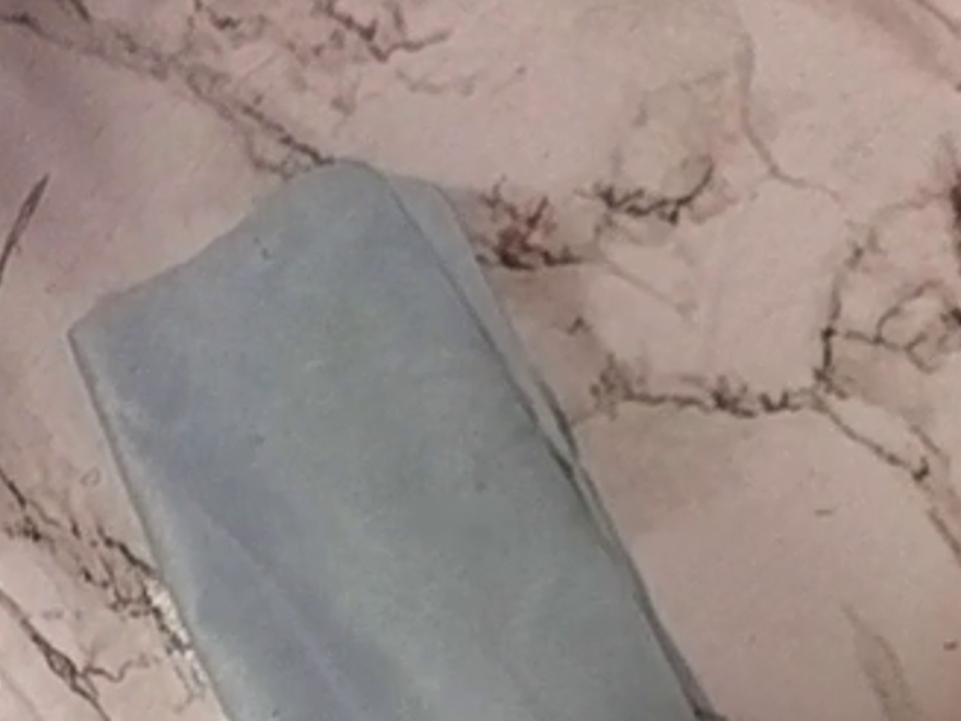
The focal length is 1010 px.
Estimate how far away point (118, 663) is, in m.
0.162
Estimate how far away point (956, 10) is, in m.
0.149
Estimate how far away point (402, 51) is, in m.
0.166
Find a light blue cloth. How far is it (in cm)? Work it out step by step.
Position in the image: (461, 699)
Edges: (228, 713), (611, 522)
Apparent size = √((611 − 228)² + (713 − 522)²) = 428 px
Physical size ≈ 6.9 cm
Depth = focal length × physical size / apparent size = 1010 × 6.9 / 428 = 16.3 cm
